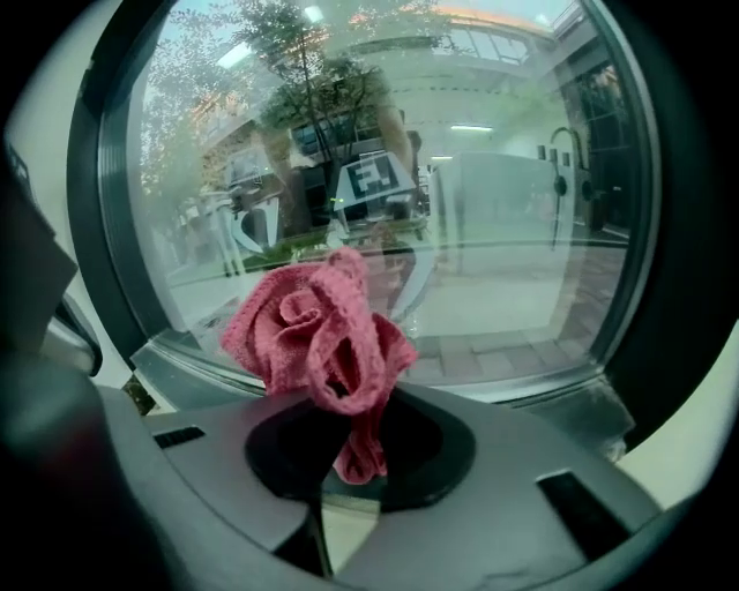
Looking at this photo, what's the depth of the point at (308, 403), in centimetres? About 6.6 cm
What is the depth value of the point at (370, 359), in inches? About 3.1 in
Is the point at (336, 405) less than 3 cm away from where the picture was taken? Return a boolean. False
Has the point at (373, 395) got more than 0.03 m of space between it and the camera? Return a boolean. True
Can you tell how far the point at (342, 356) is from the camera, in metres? About 0.086 m
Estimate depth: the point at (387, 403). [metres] About 0.078 m
